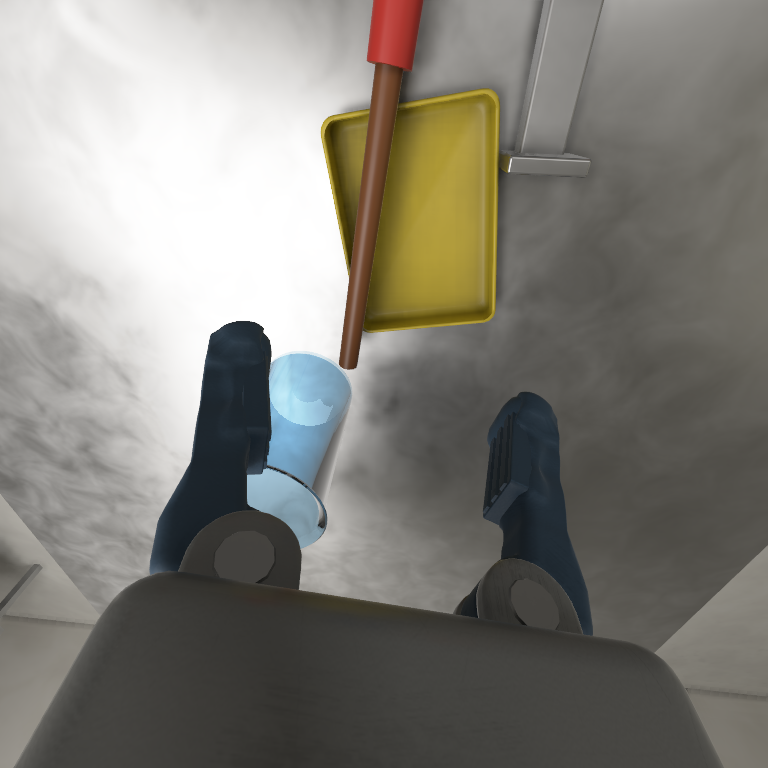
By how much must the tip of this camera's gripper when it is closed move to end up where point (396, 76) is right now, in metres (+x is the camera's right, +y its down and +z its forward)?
(0.006, -0.169, 0.089)

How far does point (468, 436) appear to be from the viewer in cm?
40.4

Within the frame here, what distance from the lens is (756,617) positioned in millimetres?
2108

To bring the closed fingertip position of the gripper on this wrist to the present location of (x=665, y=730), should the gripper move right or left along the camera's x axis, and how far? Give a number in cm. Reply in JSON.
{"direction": "right", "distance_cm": 3.1}

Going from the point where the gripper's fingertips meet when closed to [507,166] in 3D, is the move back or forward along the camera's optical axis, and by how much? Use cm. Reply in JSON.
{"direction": "forward", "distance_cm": 10.6}

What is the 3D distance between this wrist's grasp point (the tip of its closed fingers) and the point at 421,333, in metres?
0.224

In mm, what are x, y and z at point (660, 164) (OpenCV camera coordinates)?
(183, -145, 255)

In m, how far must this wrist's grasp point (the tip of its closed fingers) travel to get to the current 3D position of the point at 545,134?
0.214

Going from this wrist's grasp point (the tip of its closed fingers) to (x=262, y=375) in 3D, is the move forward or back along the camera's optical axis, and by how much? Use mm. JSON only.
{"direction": "back", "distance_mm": 26}

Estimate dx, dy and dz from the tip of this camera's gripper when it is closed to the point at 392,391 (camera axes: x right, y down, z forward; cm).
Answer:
(0.7, 0.7, 25.6)

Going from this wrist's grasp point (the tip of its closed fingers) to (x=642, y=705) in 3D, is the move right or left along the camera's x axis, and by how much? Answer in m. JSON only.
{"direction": "right", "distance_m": 0.029}

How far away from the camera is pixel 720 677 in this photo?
255.7 centimetres

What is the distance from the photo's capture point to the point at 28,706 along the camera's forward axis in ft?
8.146

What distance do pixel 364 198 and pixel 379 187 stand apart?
1.2 cm

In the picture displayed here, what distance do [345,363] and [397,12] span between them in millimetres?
215

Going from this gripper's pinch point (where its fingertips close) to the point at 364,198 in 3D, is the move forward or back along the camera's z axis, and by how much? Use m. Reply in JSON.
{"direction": "forward", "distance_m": 0.124}

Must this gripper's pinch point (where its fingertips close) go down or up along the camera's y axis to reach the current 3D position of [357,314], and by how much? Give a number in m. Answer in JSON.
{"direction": "up", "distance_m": 0.053}

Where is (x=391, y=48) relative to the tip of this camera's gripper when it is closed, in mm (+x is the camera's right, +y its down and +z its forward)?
(3, -175, 77)

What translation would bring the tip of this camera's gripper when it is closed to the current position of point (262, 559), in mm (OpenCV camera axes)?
(-20, 27, -63)
